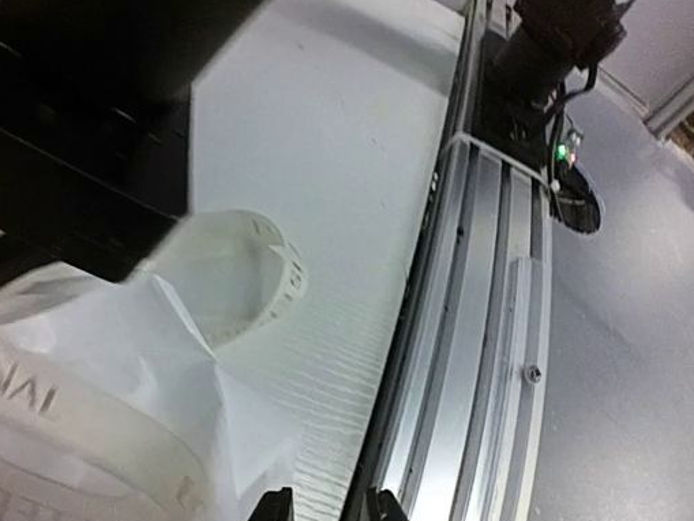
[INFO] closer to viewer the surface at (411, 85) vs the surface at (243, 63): surface at (243, 63)
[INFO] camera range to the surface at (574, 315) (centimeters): 29
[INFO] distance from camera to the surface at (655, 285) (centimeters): 35
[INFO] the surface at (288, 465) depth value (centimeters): 19
